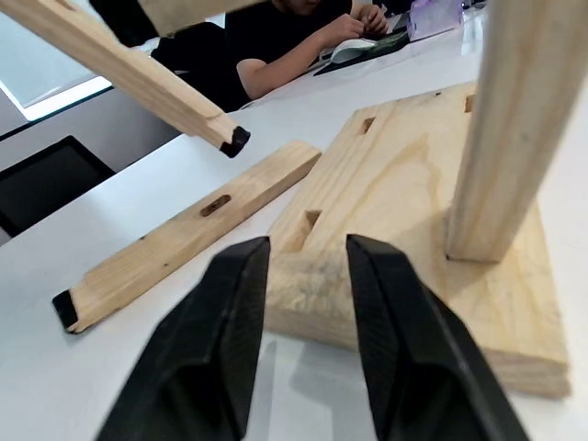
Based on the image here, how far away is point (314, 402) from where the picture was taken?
0.348ft

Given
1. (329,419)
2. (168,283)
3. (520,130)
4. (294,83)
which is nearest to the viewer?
(520,130)

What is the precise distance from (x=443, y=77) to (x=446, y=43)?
0.665 ft

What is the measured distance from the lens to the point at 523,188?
76 mm

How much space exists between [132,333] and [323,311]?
0.137 meters

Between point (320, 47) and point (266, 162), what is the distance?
66.7 cm

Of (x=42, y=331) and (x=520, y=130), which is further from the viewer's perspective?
(x=42, y=331)

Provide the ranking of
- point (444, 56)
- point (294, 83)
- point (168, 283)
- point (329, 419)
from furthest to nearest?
point (294, 83) → point (444, 56) → point (168, 283) → point (329, 419)

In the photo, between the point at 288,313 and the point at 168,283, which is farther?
the point at 168,283

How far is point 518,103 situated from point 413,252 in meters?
0.067

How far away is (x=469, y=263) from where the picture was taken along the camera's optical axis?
0.104 m

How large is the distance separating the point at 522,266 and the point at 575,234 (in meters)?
0.047

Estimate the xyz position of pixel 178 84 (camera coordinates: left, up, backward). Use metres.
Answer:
(0.075, 0.093, -0.175)

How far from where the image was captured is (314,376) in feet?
0.373

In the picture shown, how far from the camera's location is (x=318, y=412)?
0.339ft

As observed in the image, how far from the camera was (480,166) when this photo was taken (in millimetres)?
76

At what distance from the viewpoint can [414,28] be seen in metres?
0.582

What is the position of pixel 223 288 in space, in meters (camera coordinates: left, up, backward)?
(0.017, -0.013, -0.065)

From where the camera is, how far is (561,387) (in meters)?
0.078

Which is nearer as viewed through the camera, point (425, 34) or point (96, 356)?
point (96, 356)

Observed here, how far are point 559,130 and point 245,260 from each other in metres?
0.081

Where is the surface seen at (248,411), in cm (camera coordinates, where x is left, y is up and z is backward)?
(1.3, -4.6, -7.2)

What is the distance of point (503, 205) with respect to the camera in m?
0.081
